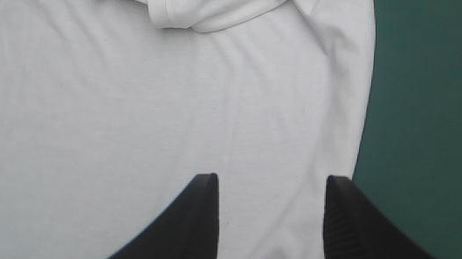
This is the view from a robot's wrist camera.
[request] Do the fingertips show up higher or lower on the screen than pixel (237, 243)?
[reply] Higher.
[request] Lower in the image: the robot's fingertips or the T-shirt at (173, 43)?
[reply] The robot's fingertips.
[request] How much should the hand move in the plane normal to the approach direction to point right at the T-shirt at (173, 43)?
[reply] 10.1 centimetres to the left; 4.0 centimetres down.
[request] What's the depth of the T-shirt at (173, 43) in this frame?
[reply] 45.7 centimetres.
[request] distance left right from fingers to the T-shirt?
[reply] 10.1 centimetres to the left.
